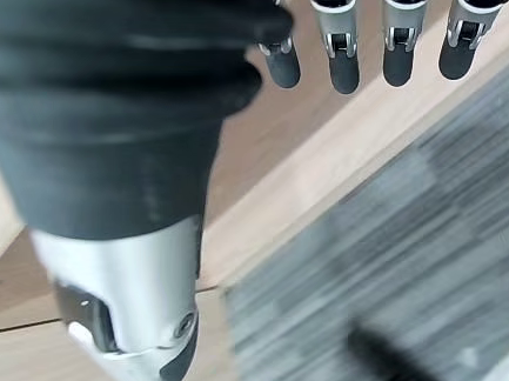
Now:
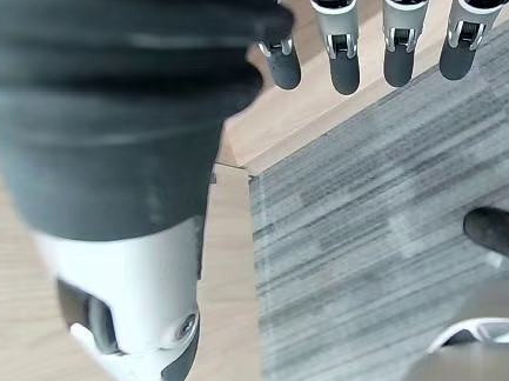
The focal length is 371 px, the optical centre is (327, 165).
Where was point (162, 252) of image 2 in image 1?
on the gripper
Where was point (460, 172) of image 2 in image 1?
[423, 269]
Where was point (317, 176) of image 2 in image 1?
[289, 281]
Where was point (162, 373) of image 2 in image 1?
on the gripper
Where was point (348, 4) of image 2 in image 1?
on the gripper
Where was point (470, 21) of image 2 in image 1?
on the gripper
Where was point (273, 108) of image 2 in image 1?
[235, 219]
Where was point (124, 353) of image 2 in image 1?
on the gripper
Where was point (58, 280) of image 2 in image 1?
on the gripper
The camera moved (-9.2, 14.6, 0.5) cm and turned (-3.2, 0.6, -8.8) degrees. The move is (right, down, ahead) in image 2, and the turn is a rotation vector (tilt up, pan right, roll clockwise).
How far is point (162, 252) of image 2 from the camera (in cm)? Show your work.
Same point in image 1: it moves with the camera, so can't triangulate
Depth by eye ≈ 6.2 cm
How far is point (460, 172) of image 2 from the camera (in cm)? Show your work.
Same point in image 1: (423, 269)
Lens distortion: small
Corrected for the turn = (423, 269) rotated by (3.2, -0.6, 8.8) degrees = (402, 260)
Disparity in y = 260 − 172 = 88 px
Pixels from centre = 260 − 165 = 95 px
Depth = (focal length × move down − pixels from centre × move ahead) / disparity = (371 × 14.6 − 95 × 0.5) / 88 = (5416.6 − 47.5) / 88 = 5369.1 / 88 = 61.0 cm
